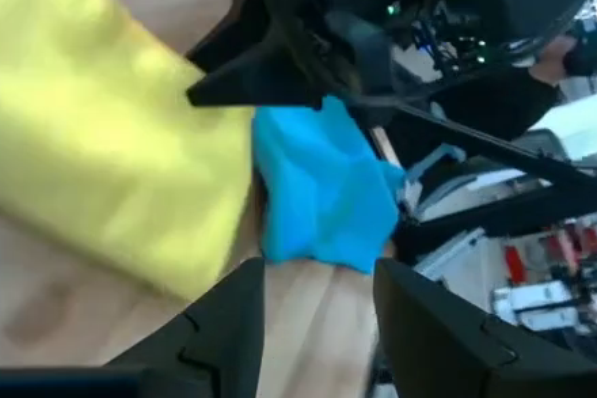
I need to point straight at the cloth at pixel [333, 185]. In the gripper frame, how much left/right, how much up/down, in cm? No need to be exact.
right by 3 cm, then down by 7 cm

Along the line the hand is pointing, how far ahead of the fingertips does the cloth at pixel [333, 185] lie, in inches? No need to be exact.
12 in

